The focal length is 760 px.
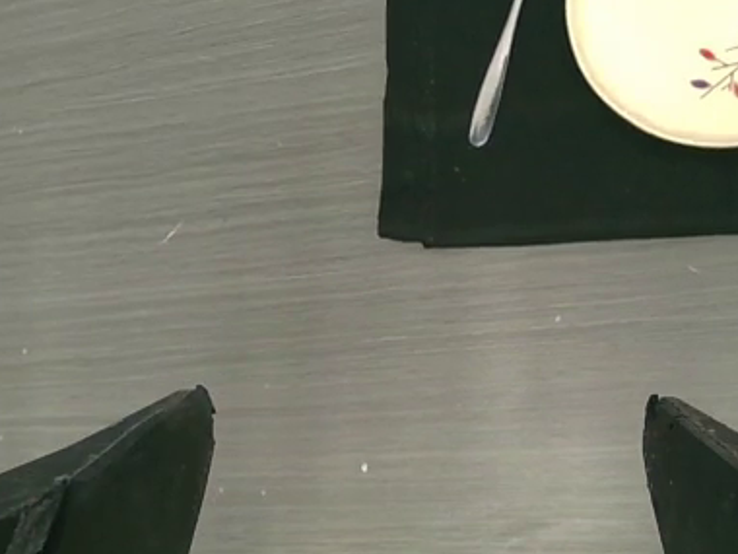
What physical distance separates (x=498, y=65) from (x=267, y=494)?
352 mm

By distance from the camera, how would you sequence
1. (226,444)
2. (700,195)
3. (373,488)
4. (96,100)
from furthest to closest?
1. (96,100)
2. (226,444)
3. (373,488)
4. (700,195)

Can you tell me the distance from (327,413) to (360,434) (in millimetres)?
29

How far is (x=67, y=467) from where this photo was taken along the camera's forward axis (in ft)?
0.340

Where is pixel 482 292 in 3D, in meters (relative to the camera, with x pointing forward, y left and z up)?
(0.532, -0.081, -0.011)

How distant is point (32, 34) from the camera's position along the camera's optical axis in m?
0.683

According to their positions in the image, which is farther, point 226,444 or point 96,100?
point 96,100

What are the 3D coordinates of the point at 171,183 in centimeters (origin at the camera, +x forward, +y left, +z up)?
(62.0, 15.4, 7.3)

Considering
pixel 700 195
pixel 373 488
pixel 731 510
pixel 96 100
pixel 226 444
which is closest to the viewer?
pixel 731 510

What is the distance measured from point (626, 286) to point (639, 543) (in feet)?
0.558

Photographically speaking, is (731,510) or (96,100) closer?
(731,510)

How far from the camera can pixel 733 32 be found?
0.492 meters

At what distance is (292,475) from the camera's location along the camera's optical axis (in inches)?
21.85

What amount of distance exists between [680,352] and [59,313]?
480 millimetres

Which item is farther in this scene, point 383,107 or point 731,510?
point 383,107

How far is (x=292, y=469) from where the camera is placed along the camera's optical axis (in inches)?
21.87

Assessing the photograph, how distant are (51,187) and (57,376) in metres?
0.156

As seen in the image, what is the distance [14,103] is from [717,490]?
27.33 inches

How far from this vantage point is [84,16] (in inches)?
26.33

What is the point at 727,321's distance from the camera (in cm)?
48.0

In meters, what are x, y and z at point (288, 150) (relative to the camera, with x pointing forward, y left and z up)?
(0.594, 0.060, 0.095)

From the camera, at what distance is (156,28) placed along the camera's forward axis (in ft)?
2.117

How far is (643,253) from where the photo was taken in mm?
502
